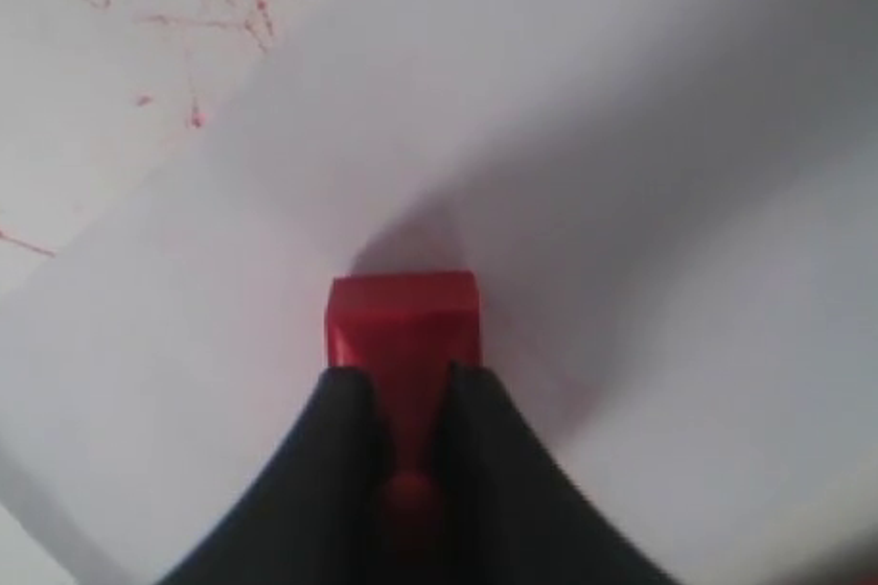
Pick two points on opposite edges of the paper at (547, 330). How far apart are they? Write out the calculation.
True size ~ 10.5 cm
Edge pixels: (284, 45), (735, 534)
Size in the image = sqrt((735 - 284)**2 + (534 - 45)**2) = 665 px
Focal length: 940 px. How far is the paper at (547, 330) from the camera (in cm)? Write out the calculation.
Distance = focal length * true size / size in the image = 940 * 10.5 / 665 = 14.8 cm
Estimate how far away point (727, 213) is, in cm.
14.2
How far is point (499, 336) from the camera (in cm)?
14.6
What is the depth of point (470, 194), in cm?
14.2
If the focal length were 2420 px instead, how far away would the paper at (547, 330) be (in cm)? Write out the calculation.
Distance = focal length * true size / size in the image = 2420 * 10.5 / 665 = 38.2 cm
